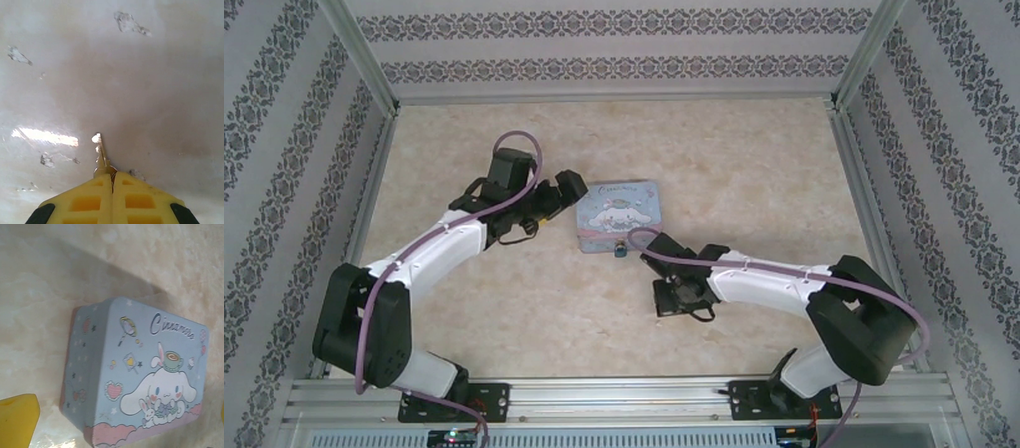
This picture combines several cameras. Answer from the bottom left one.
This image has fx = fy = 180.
From the end effector fingertips to the light-blue cartoon tin box at pixel (x=136, y=373) it is 7.5 cm.
